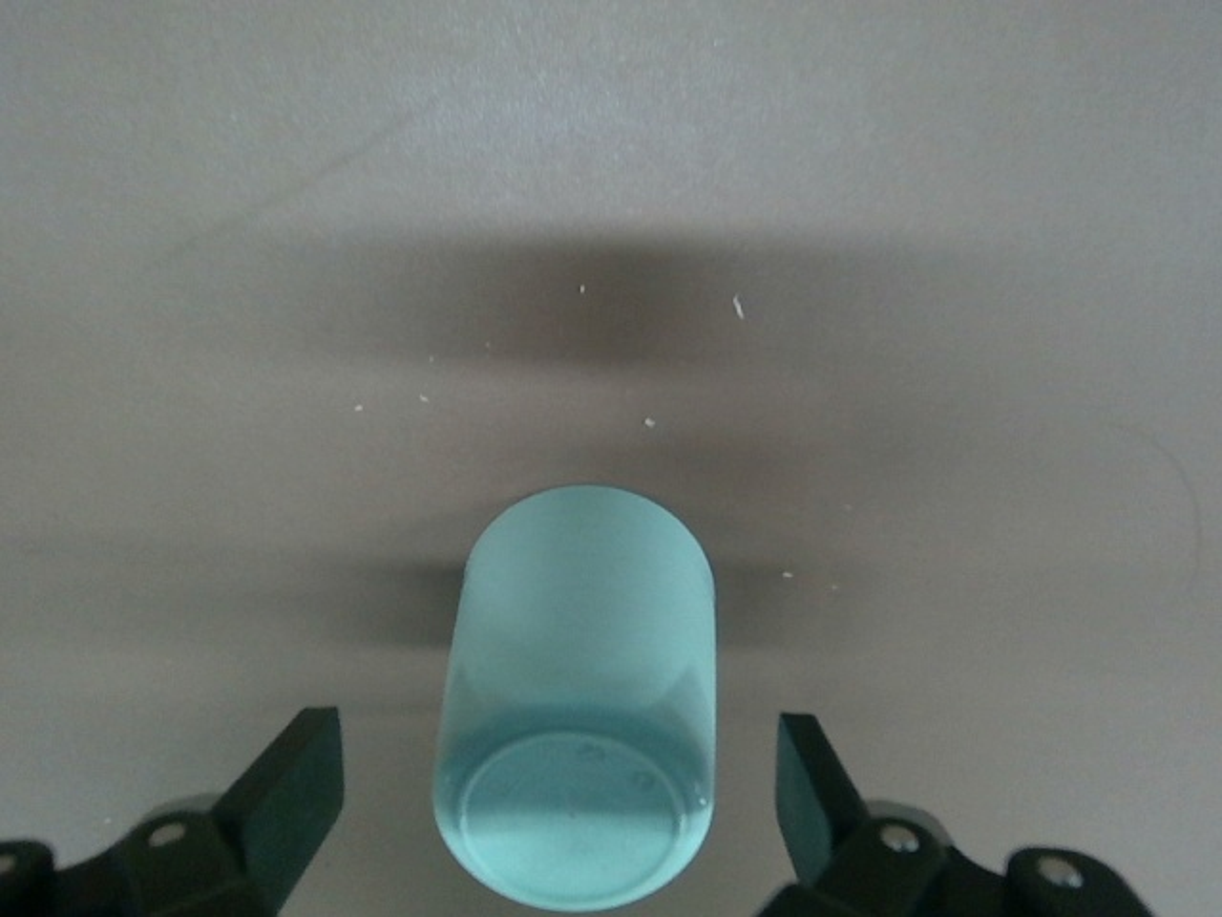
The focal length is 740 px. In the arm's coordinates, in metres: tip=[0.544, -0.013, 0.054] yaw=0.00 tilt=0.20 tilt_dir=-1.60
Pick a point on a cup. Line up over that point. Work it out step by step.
Cup: at (583, 709)
Where the gripper would land: (567, 730)
Offset right in the picture ≈ 0.005 m
Offset up in the picture ≈ 0.021 m
Picture right, in the arm's axes = (cos(yaw), sin(yaw)) = (cos(0.00), sin(0.00)) = (1.000, 0.000)
Picture up, in the arm's axes = (-sin(yaw), cos(yaw)) = (0.000, 1.000)
Move = offset right * picture right + offset up * picture up = 0.005 * (1.000, 0.000) + 0.021 * (0.000, 1.000) = (0.005, 0.021) m
Target = tip + move = (0.544, -0.013) + (0.005, 0.021) = (0.549, 0.008) m
Distance to move = sqrt(0.005^2 + 0.021^2) = 0.022 m
Lined up to begin with (within 0.02 m)? 0.022 >= 0.02, so no
